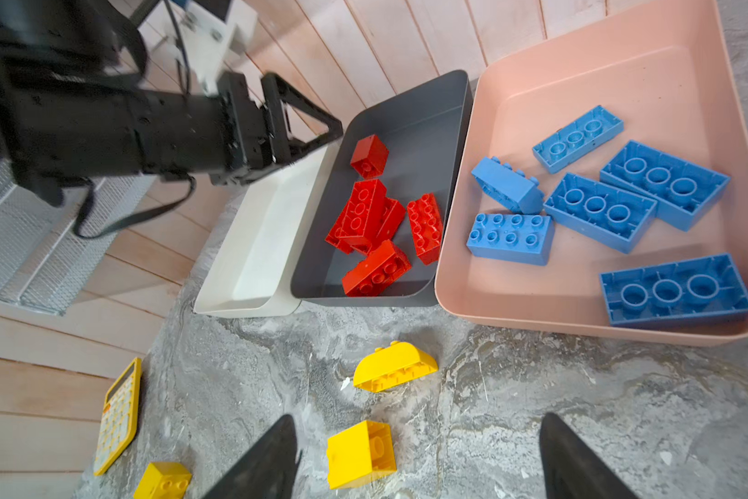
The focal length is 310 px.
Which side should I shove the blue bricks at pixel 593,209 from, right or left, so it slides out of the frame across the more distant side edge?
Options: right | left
right
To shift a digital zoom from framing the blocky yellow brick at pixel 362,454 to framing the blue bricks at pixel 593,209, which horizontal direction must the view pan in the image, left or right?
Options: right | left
right
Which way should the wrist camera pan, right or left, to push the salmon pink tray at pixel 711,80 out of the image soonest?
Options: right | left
left
